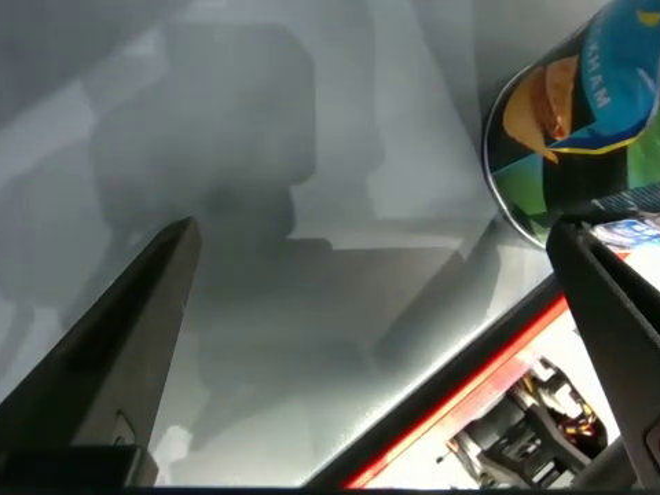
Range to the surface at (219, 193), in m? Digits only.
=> 0.135
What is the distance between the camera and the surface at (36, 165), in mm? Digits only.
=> 132
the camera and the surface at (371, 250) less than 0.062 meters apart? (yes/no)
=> No.
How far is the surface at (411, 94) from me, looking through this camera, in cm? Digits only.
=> 14.0
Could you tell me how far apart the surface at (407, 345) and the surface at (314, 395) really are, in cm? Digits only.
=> 3.2
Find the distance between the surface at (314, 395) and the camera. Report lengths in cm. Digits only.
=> 13.2
